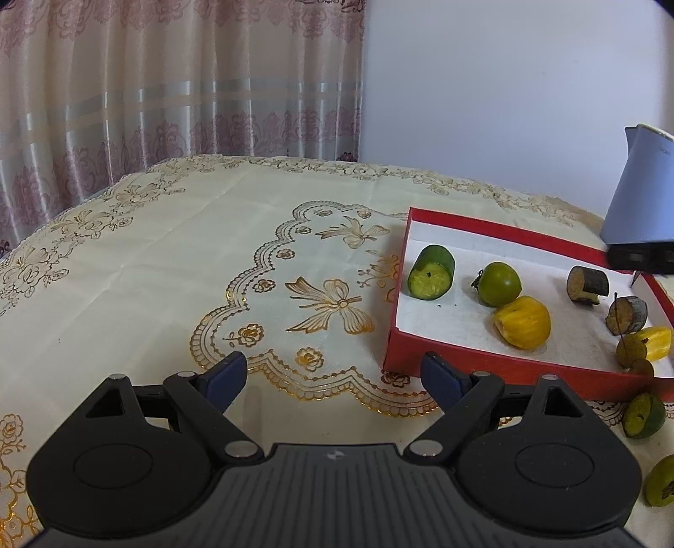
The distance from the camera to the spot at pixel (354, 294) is 24 cm.
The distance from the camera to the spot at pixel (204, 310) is 22 cm.
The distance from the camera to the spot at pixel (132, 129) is 62 cm.
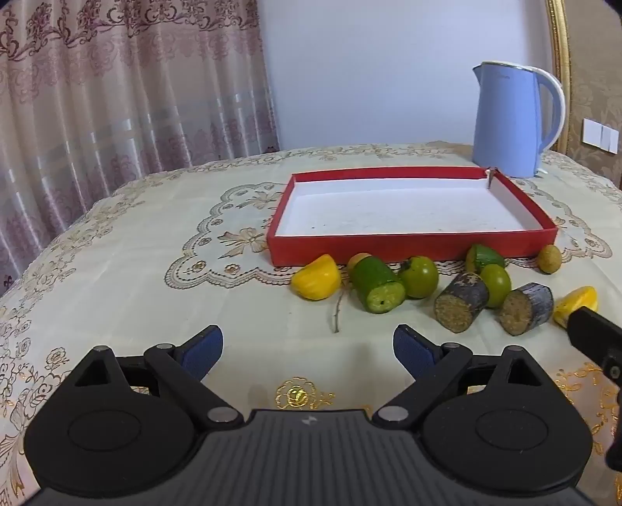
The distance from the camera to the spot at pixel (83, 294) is 28 cm.
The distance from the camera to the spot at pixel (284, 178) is 50 cm.
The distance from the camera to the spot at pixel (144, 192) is 57 cm.
